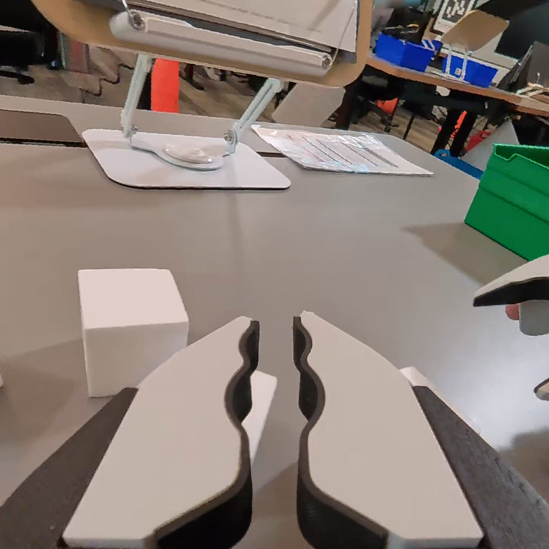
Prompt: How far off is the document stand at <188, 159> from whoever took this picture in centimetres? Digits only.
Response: 52.3

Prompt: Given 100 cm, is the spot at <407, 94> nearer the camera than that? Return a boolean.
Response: false

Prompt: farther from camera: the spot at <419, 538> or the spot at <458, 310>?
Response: spot at <458, 310>

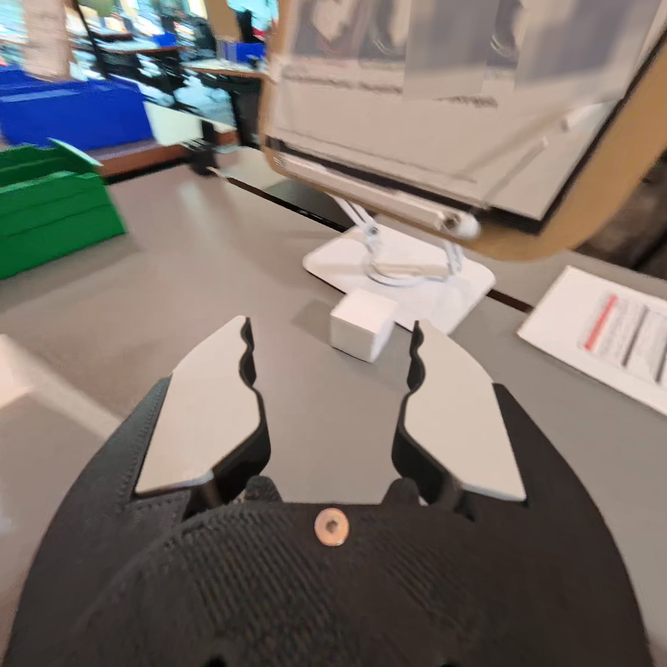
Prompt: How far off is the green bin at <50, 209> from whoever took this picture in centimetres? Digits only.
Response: 38.9

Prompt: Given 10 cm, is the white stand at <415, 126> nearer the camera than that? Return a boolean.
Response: false

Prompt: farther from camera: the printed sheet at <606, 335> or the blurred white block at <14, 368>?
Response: printed sheet

